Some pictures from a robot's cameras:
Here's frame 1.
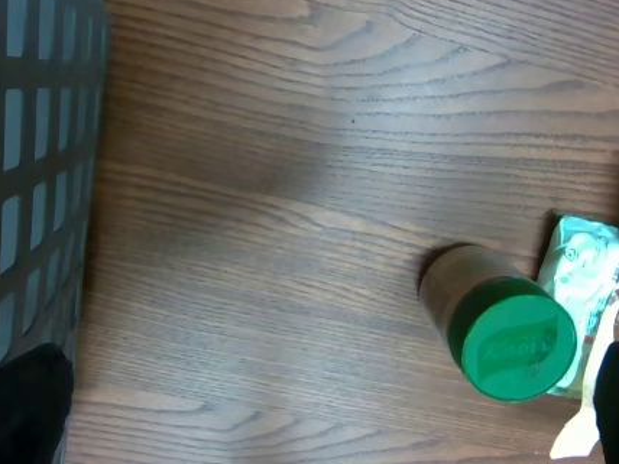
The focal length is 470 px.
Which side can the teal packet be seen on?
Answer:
right
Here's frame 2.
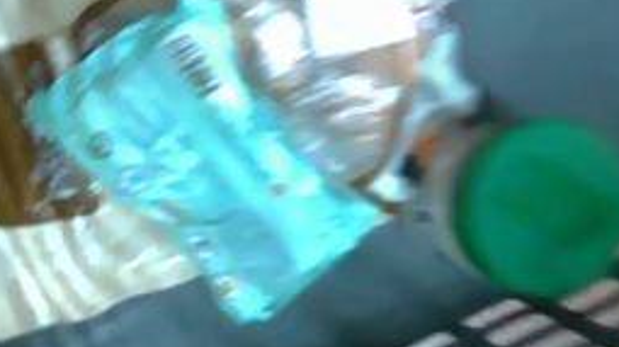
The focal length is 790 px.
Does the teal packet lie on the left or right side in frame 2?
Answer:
left
